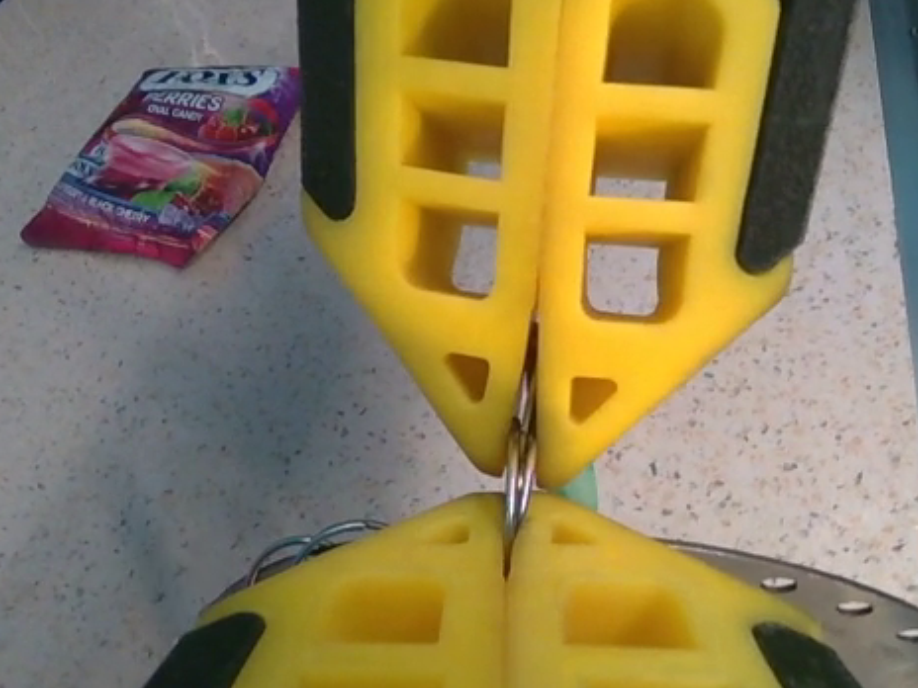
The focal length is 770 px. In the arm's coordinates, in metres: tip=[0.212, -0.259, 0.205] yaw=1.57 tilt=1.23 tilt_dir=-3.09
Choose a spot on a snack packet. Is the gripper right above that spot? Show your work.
Snack packet: pixel (173, 167)
Spot straight below the gripper: (506, 538)
Error right in the picture: about -0.218 m
Error up in the picture: about 0.293 m
Picture right, in the arm's axes = (cos(yaw), sin(yaw)) = (cos(1.57), sin(1.57)) = (0.001, 1.000)
Picture up, in the arm's axes = (-sin(yaw), cos(yaw)) = (-1.000, 0.001)
Move = error right * picture right + error up * picture up = -0.218 * (0.001, 1.000) + 0.293 * (-1.000, 0.001) = (-0.293, -0.218) m
Goal = tip + move = (0.212, -0.259) + (-0.293, -0.218) = (-0.081, -0.477) m
Length of the move = sqrt((-0.293)^2 + (-0.218)^2) = 0.365 m
Lined up (within 0.02 m)? 0.365 >= 0.02, so no
